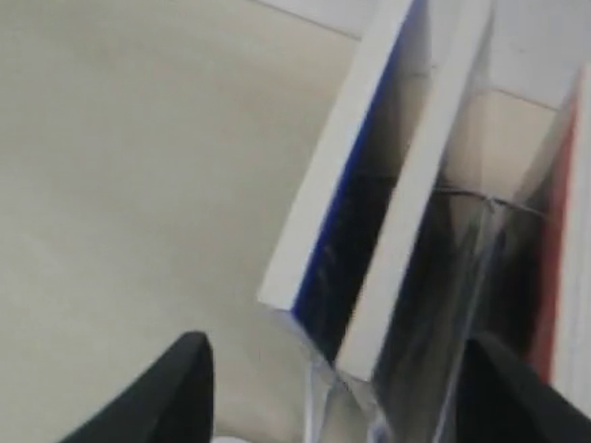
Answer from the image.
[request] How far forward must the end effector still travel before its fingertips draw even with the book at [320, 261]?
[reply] Around 9.1 cm forward.
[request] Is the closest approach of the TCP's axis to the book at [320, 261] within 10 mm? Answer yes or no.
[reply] No.
